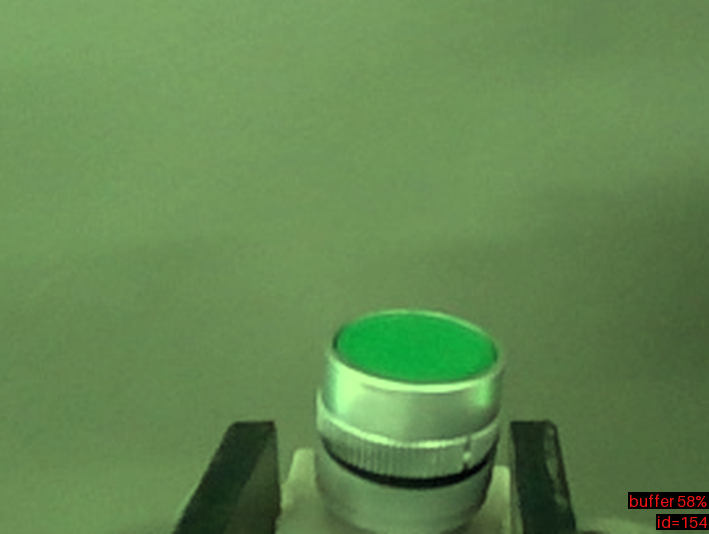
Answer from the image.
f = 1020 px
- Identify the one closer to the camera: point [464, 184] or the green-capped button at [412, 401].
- The green-capped button at [412, 401].
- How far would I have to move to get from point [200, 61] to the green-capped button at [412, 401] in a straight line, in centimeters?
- 16.6 cm.
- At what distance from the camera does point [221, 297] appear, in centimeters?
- 31.1 cm.
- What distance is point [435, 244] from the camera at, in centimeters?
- 29.7 cm.
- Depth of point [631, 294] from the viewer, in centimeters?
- 29.7 cm.
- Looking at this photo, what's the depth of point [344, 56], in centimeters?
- 27.6 cm.
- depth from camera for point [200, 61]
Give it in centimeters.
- 28.1 cm.
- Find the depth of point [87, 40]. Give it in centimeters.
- 28.2 cm.
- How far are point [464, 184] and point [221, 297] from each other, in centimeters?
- 8.1 cm.
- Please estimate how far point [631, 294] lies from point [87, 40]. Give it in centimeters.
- 17.1 cm.
